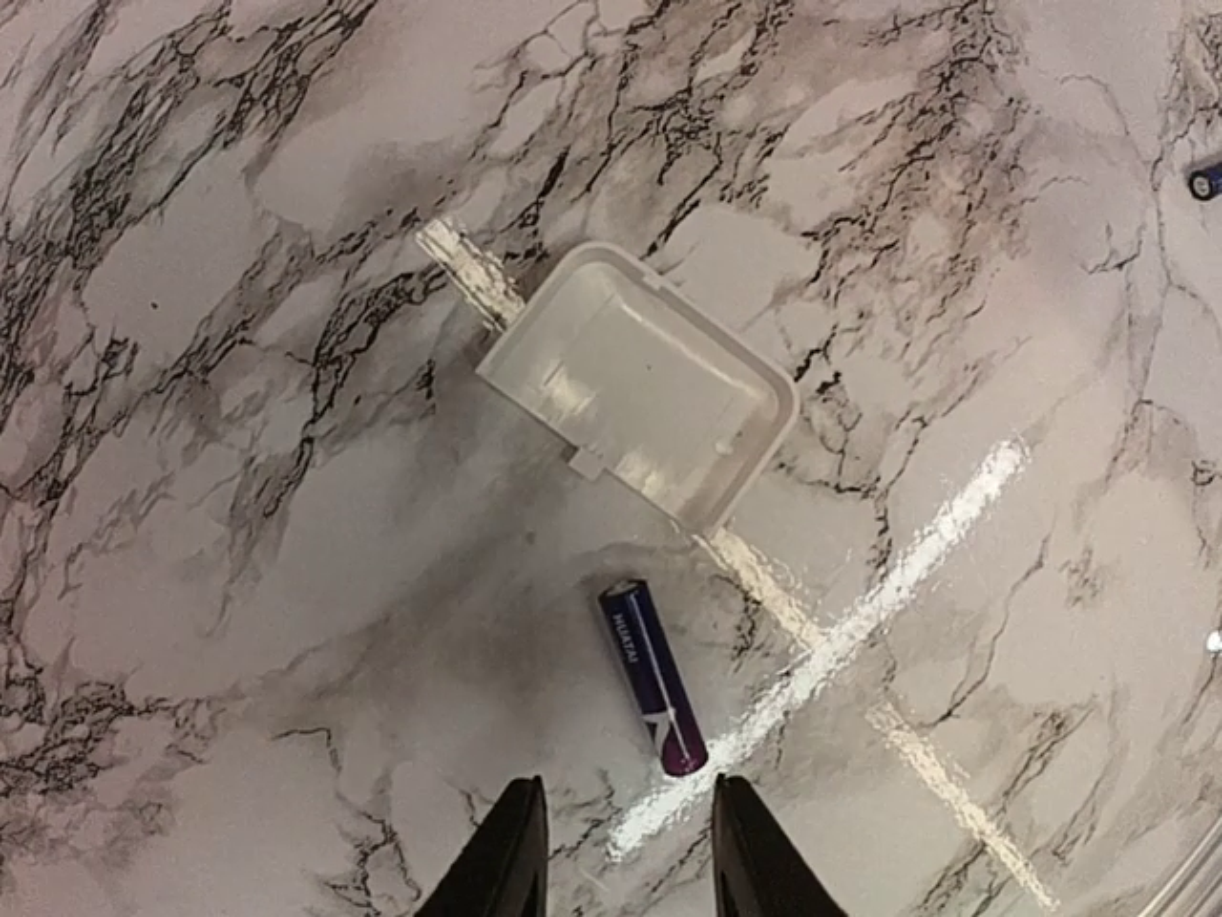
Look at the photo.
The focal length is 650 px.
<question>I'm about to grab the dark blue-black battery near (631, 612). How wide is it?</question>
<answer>From the image, the width of the dark blue-black battery near (631, 612) is estimated at 0.010 m.</answer>
